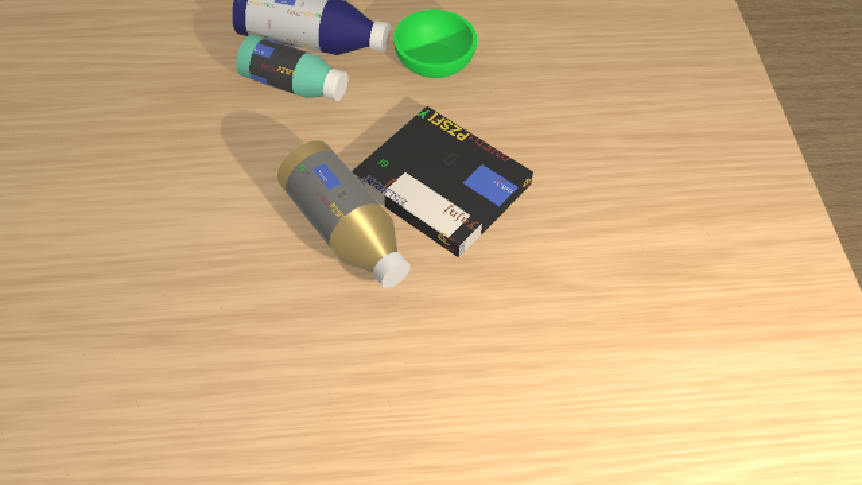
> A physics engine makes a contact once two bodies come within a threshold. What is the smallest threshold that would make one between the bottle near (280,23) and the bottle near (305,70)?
1.1 cm
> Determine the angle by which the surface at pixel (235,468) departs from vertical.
90 degrees
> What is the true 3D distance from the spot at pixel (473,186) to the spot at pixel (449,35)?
21.7 cm
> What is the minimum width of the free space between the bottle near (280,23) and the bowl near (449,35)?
0.7 cm
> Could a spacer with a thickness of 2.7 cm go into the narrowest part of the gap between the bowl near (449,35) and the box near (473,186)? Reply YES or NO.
YES
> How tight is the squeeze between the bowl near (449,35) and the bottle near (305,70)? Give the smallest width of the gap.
5.8 cm
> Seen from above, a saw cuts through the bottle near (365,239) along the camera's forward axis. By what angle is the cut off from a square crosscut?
54 degrees
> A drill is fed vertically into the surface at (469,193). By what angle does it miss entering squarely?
0 degrees
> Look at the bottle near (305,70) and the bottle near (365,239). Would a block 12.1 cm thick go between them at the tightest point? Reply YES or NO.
NO
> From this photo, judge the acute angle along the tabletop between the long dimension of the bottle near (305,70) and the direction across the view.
23 degrees
